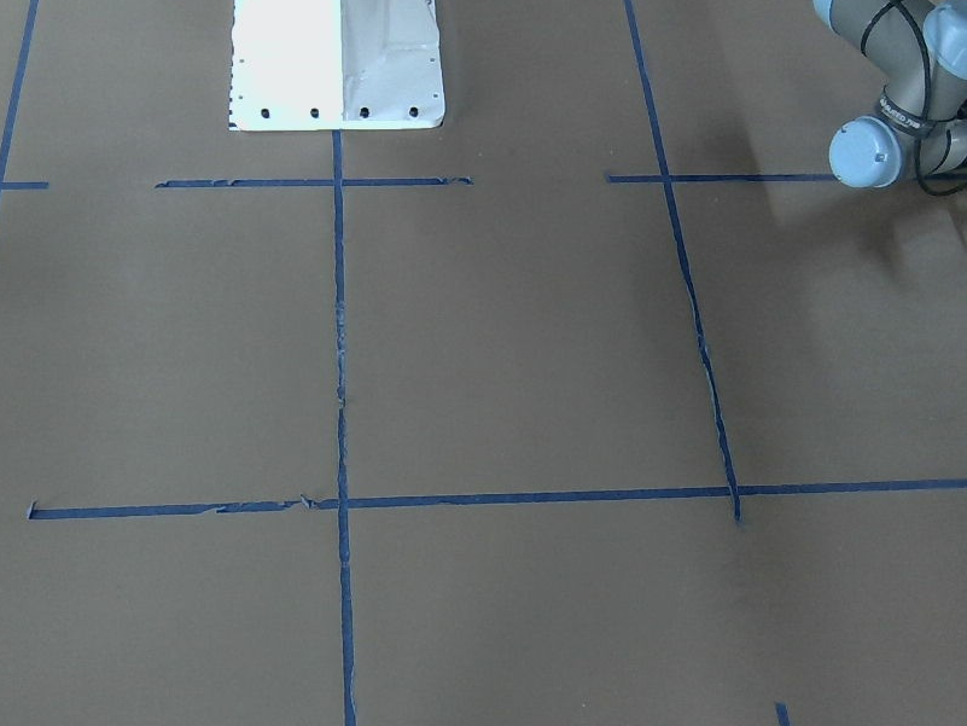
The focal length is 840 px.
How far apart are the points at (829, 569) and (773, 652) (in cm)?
10.9
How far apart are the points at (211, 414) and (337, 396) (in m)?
0.131
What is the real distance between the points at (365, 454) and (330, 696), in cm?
23.6
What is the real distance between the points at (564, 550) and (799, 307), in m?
0.413
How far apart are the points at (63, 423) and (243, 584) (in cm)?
25.2
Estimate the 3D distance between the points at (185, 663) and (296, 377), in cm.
30.5
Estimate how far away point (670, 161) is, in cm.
103.0
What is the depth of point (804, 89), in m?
1.089
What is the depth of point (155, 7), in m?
1.095
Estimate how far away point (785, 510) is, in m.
0.850
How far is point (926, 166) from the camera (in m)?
0.926
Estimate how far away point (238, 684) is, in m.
0.761
